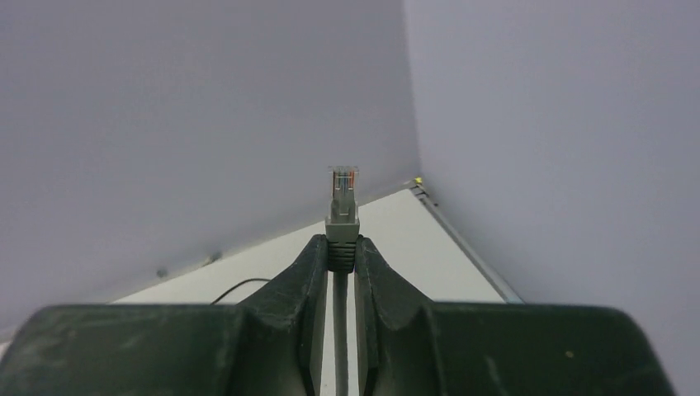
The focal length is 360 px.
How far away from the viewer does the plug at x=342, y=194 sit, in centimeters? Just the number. 13.5
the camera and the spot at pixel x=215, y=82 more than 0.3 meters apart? Yes.
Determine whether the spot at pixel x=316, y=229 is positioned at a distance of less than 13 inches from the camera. No.
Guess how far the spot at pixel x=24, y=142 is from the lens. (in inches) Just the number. 22.9
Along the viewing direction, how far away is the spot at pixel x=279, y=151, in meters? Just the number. 0.732
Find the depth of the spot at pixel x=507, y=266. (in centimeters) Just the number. 61.3
